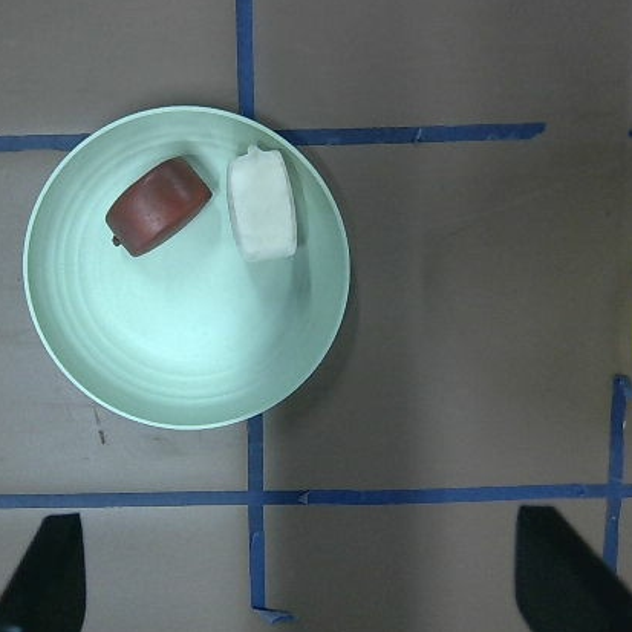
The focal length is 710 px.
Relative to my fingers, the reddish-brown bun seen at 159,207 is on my left.
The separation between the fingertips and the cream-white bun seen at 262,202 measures 0.26 meters.
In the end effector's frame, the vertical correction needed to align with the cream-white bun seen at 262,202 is 0.07 meters up.
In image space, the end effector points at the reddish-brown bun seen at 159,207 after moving up.
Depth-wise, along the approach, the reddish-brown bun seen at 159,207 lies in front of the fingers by 0.26 meters.
